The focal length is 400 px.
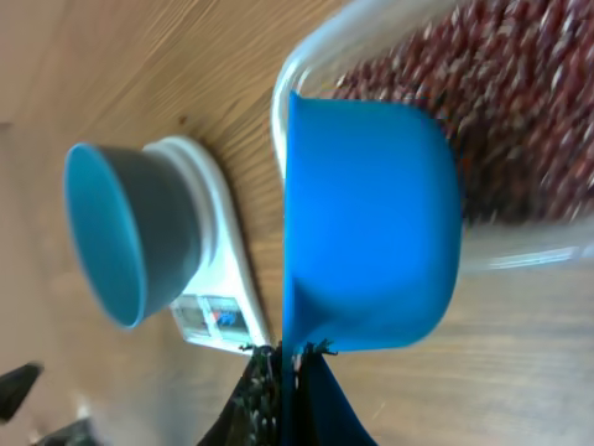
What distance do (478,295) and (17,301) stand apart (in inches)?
42.50

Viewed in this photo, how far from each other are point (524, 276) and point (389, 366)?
11.9cm

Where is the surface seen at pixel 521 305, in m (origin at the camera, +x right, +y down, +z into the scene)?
(0.119, 0.043, 0.210)

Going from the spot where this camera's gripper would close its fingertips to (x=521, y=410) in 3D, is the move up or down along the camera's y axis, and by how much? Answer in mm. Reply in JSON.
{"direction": "down", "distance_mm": 71}

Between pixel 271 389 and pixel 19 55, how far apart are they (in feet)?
2.618

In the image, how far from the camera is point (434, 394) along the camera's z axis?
0.858 ft

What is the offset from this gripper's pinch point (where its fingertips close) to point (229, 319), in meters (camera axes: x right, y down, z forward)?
(-0.065, 0.058, 0.293)

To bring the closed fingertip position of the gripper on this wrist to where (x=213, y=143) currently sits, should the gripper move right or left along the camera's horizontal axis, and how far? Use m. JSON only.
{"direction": "left", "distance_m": 0.078}

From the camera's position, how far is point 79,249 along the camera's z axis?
0.411 meters

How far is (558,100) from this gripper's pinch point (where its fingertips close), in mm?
131

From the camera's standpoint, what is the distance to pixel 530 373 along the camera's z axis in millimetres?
215

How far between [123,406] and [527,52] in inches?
34.14

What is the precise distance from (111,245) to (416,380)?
32.7 centimetres

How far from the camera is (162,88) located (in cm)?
42.0

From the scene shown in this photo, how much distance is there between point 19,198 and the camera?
0.992 metres

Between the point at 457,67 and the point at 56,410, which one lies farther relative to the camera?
the point at 56,410

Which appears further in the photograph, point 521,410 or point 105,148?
point 105,148

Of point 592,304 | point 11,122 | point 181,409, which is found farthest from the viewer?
point 11,122

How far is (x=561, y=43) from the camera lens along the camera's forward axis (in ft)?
0.458

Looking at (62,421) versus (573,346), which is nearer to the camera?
(573,346)

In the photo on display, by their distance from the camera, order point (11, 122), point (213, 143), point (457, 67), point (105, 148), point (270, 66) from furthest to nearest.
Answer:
point (11, 122), point (213, 143), point (105, 148), point (270, 66), point (457, 67)

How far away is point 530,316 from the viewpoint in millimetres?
208

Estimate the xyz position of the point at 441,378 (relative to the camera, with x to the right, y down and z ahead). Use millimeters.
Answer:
(92, 99, 256)

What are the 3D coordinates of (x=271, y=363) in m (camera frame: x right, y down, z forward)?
(-0.005, 0.029, 0.082)

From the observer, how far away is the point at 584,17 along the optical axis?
0.134 meters

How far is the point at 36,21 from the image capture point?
0.575 m

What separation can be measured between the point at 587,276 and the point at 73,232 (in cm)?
42.6
